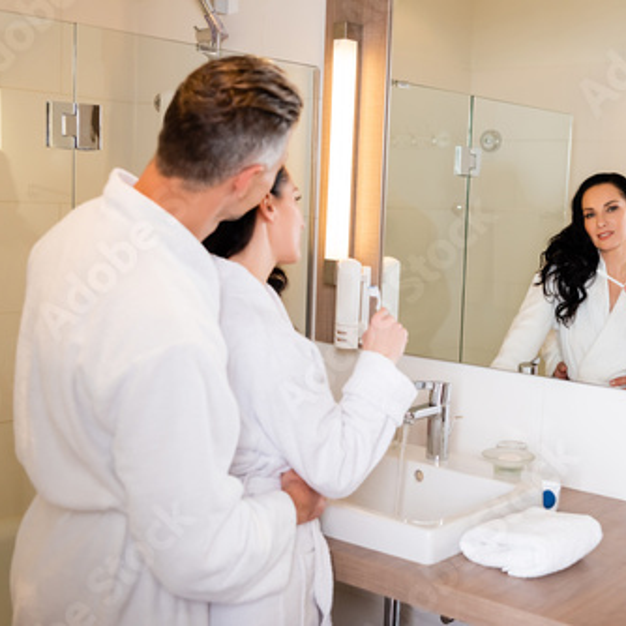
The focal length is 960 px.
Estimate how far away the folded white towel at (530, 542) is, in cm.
153.8
